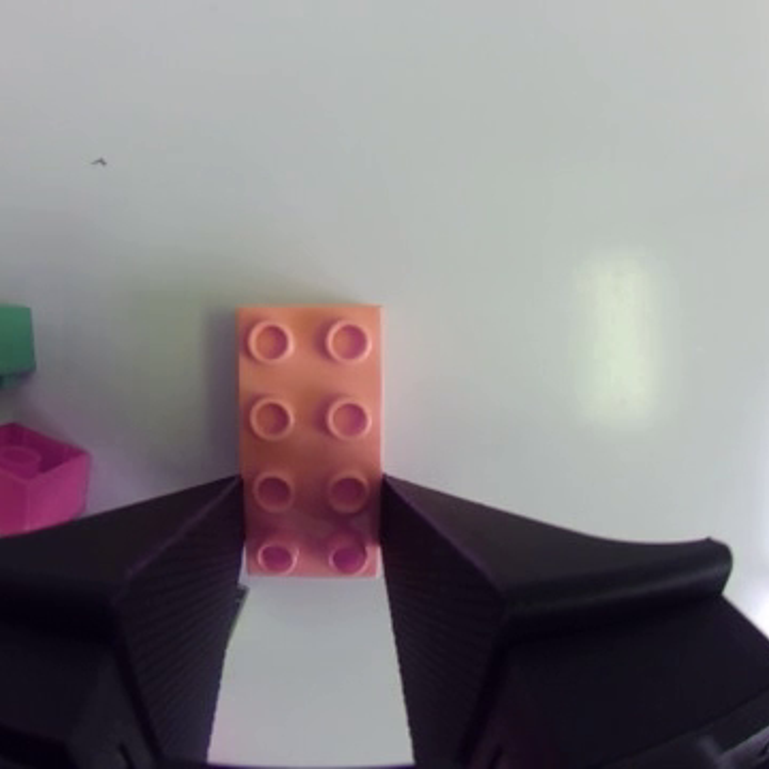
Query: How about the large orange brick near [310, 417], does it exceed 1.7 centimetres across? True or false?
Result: True.
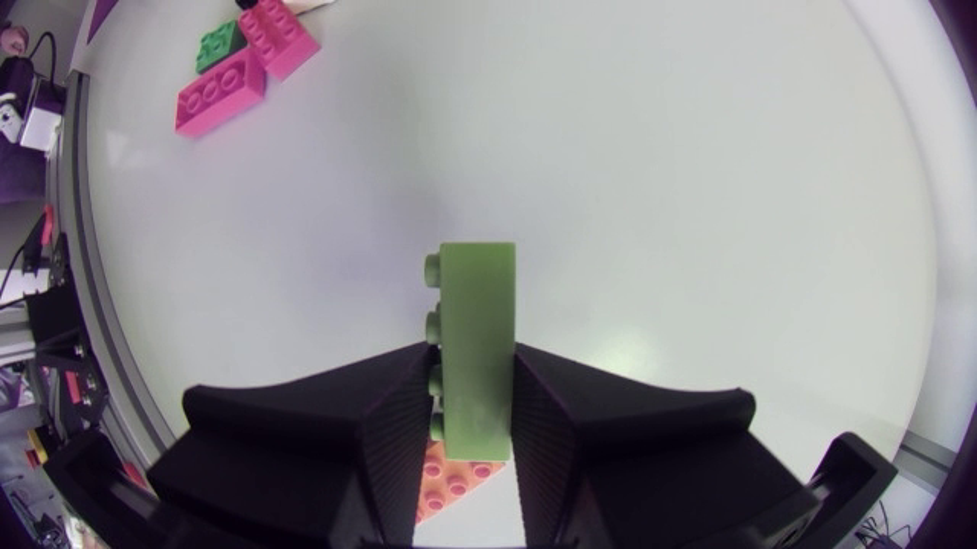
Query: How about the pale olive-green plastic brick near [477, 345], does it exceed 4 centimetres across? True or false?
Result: False.
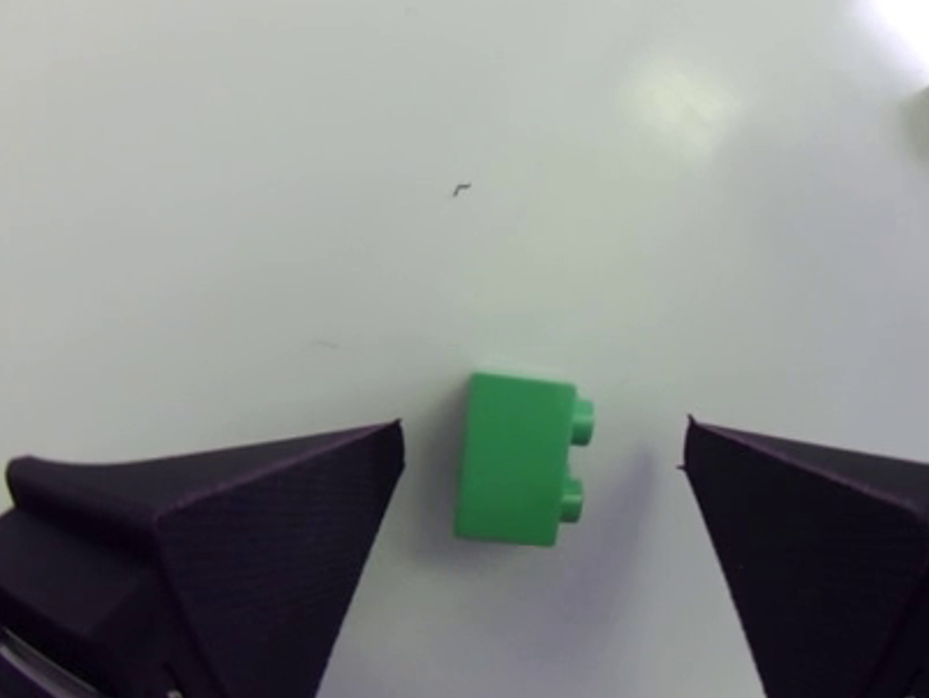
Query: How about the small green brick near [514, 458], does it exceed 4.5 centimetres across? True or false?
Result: False.
